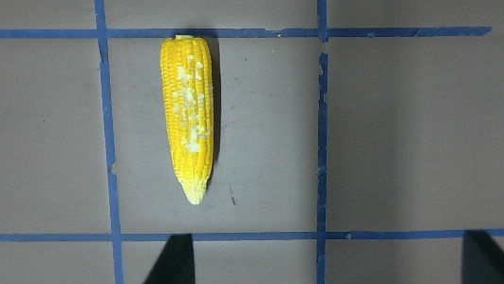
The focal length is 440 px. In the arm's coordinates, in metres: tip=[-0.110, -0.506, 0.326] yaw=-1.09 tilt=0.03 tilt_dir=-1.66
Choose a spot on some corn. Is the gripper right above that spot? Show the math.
Corn: at (185, 62)
Where the gripper would land: (296, 98)
Gap right in the image ≈ -0.110 m
Gap up in the image ≈ 0.047 m
Image right, in the arm's axes = (cos(yaw), sin(yaw)) = (cos(-1.09), sin(-1.09)) = (0.462, -0.887)
Image up, in the arm's axes = (-sin(yaw), cos(yaw)) = (0.887, 0.462)
Move = gap right · image right + gap up · image up = -0.110 · (0.462, -0.887) + 0.047 · (0.887, 0.462) = (-0.009, 0.119) m
New position = tip + move = (-0.110, -0.506) + (-0.009, 0.119) = (-0.119, -0.387) m
Distance to move = √((-0.009)² + 0.119²) = 0.119 m
Lined up (within 0.02 m)? 0.119 ≥ 0.02, so no
